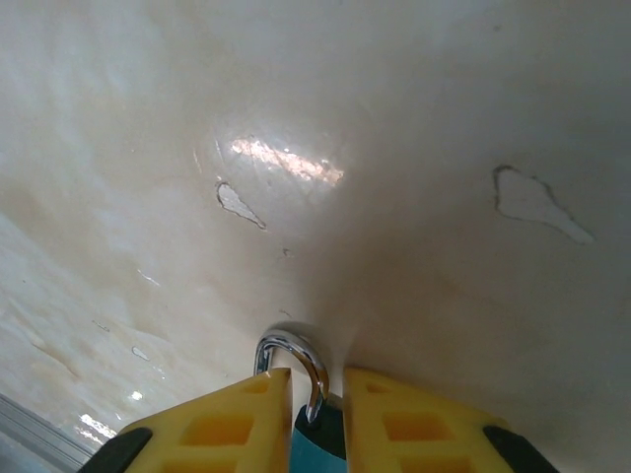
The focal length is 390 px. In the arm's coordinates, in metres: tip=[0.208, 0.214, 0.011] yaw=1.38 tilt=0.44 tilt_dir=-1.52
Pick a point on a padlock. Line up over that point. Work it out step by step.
Padlock: pixel (315, 443)
Where the gripper would land: (318, 387)
Error right in the image ≈ 0.003 m
Error up in the image ≈ -0.010 m
Image right, in the arm's axes = (cos(yaw), sin(yaw)) = (cos(1.38), sin(1.38)) = (0.190, 0.982)
Image up, in the arm's axes = (-sin(yaw), cos(yaw)) = (-0.982, 0.190)
Move = error right × image right + error up × image up = 0.003 × (0.190, 0.982) + (-0.010) × (-0.982, 0.190) = (0.010, 0.001) m
New position = tip + move = (0.208, 0.214) + (0.010, 0.001) = (0.218, 0.215) m
Distance to move = √(0.010² + 0.001²) = 0.010 m
Already lined up (within 0.02 m)? 0.010 < 0.02, so yes
